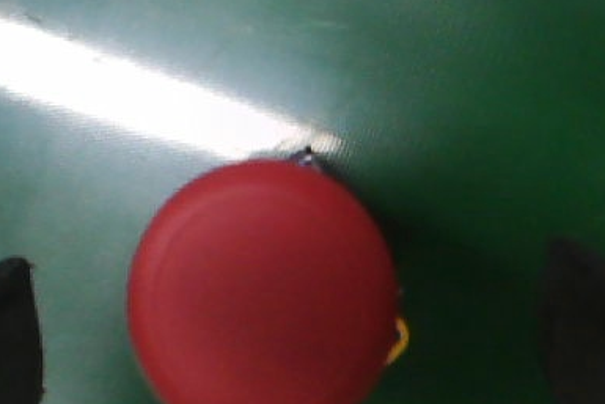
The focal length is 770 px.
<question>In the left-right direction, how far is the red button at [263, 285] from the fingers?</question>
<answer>left 0.6cm</answer>
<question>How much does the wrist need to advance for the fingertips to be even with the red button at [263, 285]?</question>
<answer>0.6cm</answer>
